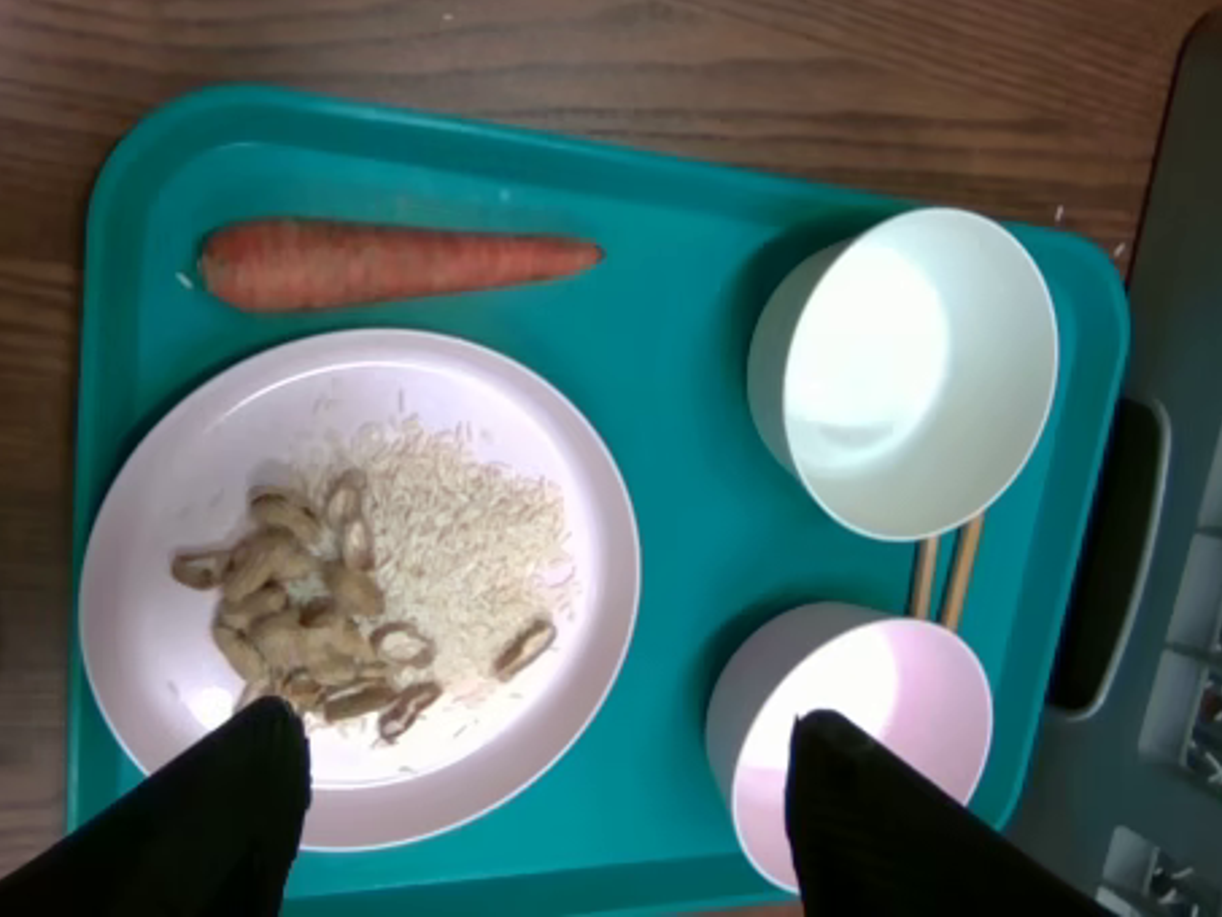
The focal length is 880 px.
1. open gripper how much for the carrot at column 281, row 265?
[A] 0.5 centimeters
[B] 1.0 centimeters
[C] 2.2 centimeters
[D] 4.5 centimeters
C
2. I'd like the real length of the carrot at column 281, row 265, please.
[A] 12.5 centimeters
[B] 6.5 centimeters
A
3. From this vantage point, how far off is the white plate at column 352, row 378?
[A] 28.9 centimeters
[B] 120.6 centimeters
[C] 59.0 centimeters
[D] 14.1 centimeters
A
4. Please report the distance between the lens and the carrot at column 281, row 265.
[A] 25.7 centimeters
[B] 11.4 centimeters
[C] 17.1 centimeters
A
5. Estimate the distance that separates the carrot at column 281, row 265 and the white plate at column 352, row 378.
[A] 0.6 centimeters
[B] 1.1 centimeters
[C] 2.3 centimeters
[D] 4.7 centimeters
D
